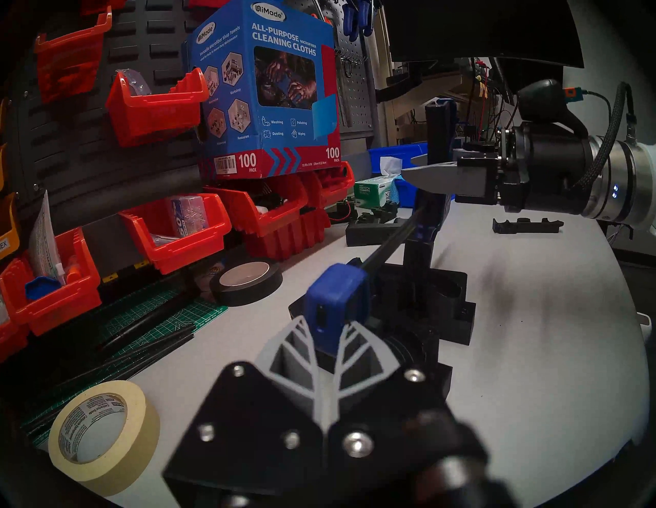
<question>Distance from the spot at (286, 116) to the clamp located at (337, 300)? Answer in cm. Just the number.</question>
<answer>30.4</answer>
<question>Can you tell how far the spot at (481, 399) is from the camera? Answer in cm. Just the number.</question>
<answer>16.3</answer>
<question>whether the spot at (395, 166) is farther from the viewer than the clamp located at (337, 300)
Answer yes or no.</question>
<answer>Yes</answer>
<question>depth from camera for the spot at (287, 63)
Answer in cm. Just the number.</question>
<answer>30.5</answer>
